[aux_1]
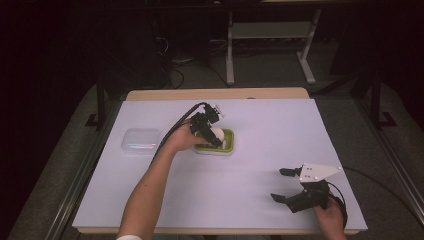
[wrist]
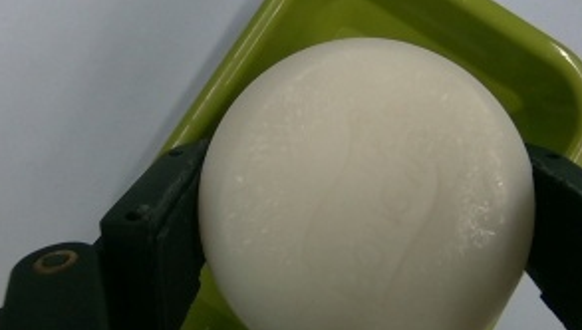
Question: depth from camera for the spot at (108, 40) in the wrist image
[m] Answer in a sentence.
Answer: The camera sees the spot at (108, 40) in the wrist image at a depth of 0.151 m.

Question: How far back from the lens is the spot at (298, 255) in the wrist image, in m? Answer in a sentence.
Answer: Looking through the camera, the spot at (298, 255) in the wrist image is about 0.076 m away.

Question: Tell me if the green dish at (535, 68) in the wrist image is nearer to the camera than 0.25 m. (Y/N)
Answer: Y.

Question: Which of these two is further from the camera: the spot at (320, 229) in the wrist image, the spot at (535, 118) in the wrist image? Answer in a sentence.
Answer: Ranking the spot at (320, 229) in the wrist image and the spot at (535, 118) in the wrist image by depth, the farther comes out as the spot at (535, 118) in the wrist image.

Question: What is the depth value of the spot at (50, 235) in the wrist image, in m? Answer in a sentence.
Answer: Measured from the camera, the spot at (50, 235) in the wrist image is 0.147 m away.

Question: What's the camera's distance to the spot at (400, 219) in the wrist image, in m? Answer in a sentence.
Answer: The spot at (400, 219) in the wrist image is at a depth of 0.075 m.

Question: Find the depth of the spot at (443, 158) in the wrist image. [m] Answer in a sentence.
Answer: The spot at (443, 158) in the wrist image is at a depth of 0.074 m.

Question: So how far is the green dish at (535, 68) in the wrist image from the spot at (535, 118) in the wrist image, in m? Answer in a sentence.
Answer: The green dish at (535, 68) in the wrist image and the spot at (535, 118) in the wrist image sit about 0.017 m from each other.

